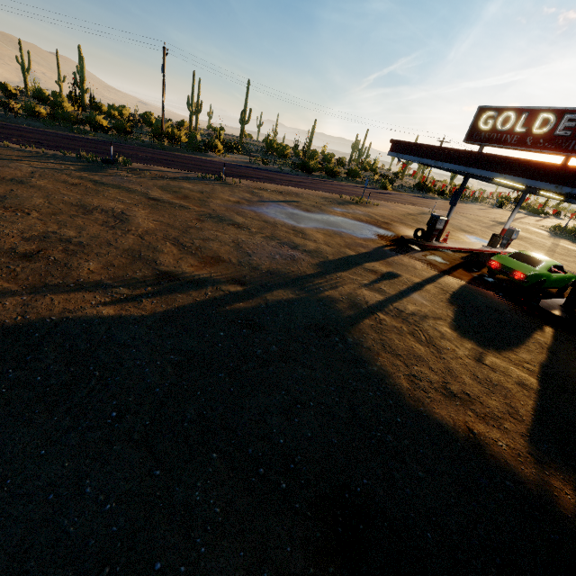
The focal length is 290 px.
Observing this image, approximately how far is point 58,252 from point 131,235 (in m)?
2.13

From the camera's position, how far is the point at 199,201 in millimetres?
14227

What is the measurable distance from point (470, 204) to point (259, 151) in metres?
35.7

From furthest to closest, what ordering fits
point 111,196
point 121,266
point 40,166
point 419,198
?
point 419,198, point 40,166, point 111,196, point 121,266

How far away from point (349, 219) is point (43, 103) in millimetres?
50277

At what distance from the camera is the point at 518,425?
17.2ft

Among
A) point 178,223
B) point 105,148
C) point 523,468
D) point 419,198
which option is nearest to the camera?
point 523,468

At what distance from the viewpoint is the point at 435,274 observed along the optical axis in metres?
12.0

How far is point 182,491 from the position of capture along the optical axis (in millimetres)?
3260

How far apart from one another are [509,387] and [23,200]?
14947mm

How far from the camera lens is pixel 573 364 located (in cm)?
778

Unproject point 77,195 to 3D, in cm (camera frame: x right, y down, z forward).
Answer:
(-818, -359, 1121)

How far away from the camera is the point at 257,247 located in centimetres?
1038

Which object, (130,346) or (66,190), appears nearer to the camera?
(130,346)

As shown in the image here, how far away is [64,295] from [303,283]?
5.75 metres

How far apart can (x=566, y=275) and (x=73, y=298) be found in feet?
61.4

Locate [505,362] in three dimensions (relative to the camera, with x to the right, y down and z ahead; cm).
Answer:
(540, 184, 716)

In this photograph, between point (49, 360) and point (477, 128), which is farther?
point (477, 128)

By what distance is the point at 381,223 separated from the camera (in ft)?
62.2

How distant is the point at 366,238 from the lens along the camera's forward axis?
49.4 ft

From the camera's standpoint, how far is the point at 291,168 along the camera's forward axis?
3562cm

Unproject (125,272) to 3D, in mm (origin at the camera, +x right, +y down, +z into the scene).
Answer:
(-4056, -393, 7191)

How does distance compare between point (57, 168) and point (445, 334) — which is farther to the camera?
point (57, 168)
